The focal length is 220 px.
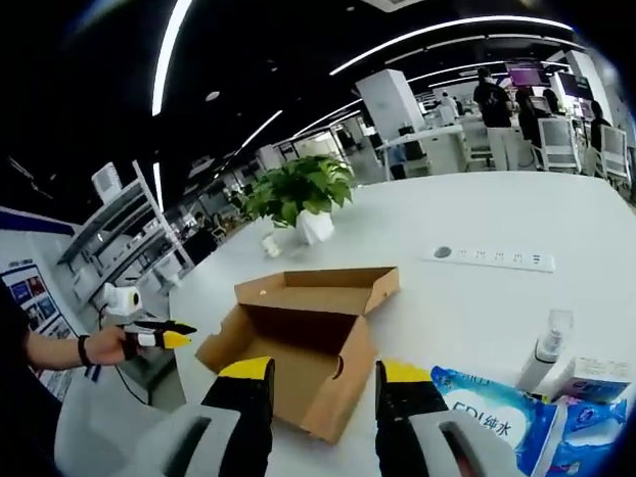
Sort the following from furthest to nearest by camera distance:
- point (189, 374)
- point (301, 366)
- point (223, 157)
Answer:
point (223, 157), point (189, 374), point (301, 366)

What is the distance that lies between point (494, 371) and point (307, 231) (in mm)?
662

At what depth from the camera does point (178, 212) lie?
201.93 inches

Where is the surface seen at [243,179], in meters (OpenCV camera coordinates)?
(-2.158, -1.763, 5.917)

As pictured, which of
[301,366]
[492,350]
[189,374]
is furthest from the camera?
[189,374]

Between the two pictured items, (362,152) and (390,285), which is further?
(362,152)

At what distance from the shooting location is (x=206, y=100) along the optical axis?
2.514 m

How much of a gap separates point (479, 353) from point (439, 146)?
10.126 feet

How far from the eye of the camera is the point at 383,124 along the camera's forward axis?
4832mm

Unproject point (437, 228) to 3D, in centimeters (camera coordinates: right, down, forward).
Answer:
(30.7, -3.2, 50.0)

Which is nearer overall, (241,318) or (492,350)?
(492,350)

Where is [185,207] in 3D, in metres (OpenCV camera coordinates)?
(-3.722, -0.945, 5.252)

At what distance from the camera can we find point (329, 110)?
18.073 ft

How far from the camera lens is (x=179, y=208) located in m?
5.157

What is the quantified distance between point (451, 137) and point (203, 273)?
323.0 centimetres

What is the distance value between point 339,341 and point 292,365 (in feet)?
0.318

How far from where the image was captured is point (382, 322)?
0.332 metres

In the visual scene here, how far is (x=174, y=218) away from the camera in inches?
199.07

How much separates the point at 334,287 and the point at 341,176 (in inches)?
14.98

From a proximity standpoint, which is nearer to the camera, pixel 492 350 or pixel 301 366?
pixel 492 350

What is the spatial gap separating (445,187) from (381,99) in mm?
5156

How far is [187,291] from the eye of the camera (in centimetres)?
102.1

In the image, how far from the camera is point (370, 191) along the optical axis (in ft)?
3.432
